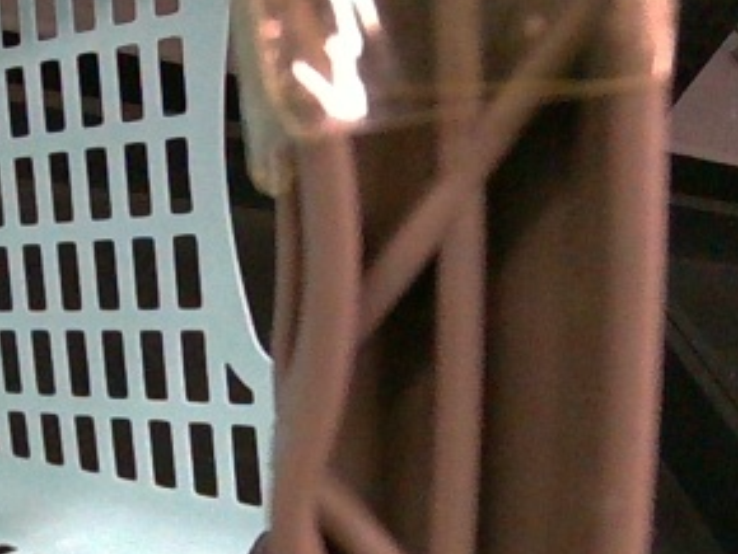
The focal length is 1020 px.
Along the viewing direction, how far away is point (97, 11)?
Roughly 28.9cm from the viewpoint.
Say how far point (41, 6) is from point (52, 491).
Approximately 15.2cm.
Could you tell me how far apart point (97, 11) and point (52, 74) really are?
3.0cm or so.
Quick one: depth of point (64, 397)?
It's about 32.2cm away.
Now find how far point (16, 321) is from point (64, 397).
My estimate is 3.1cm.
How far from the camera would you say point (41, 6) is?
29.8cm from the camera.
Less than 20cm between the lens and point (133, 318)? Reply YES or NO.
NO
